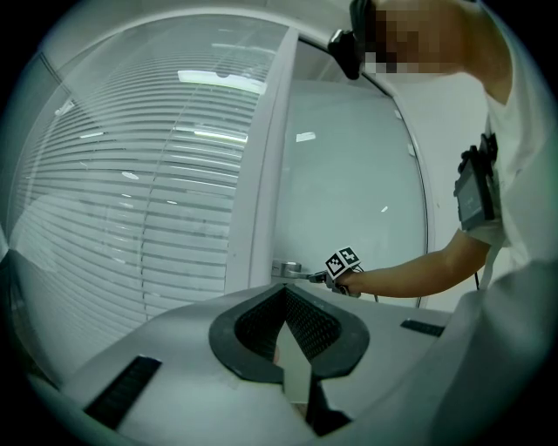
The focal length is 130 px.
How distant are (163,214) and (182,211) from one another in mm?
35

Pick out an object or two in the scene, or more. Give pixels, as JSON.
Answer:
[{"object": "handle", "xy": [293, 272]}]

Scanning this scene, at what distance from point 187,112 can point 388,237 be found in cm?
79.2

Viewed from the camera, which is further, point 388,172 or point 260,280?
point 388,172

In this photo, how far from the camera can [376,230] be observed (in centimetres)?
51.2

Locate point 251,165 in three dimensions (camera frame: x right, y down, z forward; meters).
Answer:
(-0.049, -0.101, 0.219)

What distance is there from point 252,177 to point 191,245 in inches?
6.00

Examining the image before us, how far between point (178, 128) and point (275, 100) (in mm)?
221

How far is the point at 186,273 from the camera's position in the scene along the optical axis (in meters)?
0.183

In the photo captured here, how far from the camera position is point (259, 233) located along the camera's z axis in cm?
21.7

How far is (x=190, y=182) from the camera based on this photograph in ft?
0.635

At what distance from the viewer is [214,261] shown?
19.9cm

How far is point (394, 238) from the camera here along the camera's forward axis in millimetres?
471

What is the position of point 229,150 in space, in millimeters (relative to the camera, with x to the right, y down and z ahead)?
(-91, -133, 216)

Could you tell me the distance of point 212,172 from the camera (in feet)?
0.673

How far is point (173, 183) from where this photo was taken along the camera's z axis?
7.25 inches

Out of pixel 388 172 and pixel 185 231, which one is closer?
pixel 185 231

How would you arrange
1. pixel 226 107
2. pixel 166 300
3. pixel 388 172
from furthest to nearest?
pixel 388 172
pixel 226 107
pixel 166 300
